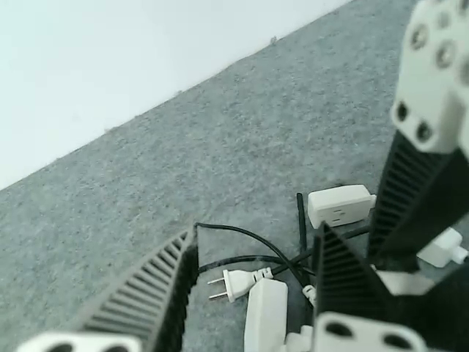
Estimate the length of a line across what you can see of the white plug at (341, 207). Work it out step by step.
Actual span ≈ 2.9 cm
Edge pixels: (338, 187), (345, 223)
Span in pixels = sqrt((345 - 338)^2 + (223 - 187)^2) = 37 px
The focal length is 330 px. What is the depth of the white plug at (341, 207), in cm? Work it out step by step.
Distance = focal length * actual span / span in pixels = 330 * 2.9 / 37 = 25.9 cm
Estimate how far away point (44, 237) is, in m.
0.317
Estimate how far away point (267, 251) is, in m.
0.254
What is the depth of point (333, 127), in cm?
31.4
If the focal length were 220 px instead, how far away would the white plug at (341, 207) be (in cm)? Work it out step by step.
Distance = focal length * actual span / span in pixels = 220 * 2.9 / 37 = 17.2 cm
